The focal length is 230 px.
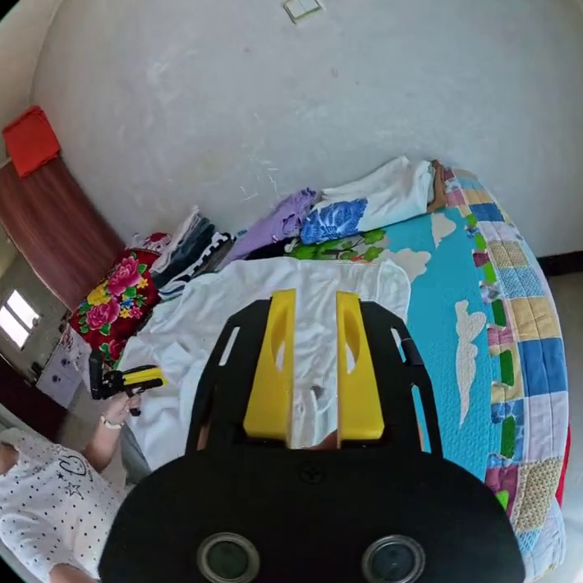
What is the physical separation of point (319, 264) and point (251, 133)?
0.655 meters

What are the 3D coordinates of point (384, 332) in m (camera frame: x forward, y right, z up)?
(0.086, 0.037, -0.016)

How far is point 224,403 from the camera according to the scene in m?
0.066

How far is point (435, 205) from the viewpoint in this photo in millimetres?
480

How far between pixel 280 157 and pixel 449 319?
33.23 inches

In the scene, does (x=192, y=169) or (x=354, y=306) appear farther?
(x=192, y=169)

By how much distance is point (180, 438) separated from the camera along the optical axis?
40.1 cm

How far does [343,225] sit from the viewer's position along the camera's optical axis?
0.600 metres

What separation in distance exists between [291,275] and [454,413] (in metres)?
0.462

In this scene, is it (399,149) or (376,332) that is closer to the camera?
(376,332)

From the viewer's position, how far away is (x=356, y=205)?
0.588 m

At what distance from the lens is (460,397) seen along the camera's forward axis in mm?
213

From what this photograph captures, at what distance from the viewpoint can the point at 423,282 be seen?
0.364 m

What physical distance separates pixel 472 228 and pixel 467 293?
17.8 cm

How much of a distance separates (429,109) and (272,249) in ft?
2.329

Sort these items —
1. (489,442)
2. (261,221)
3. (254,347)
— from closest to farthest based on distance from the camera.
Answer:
1. (254,347)
2. (489,442)
3. (261,221)

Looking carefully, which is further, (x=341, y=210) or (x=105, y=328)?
(x=105, y=328)

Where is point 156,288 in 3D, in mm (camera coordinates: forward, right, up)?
(1192, -765, 19)

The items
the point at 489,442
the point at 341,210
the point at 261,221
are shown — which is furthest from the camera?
the point at 261,221

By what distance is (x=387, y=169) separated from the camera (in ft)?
2.215

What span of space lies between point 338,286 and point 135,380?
0.615m

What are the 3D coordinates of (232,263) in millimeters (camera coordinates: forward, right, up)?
(791, -206, 99)

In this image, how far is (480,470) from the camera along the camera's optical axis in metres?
0.145
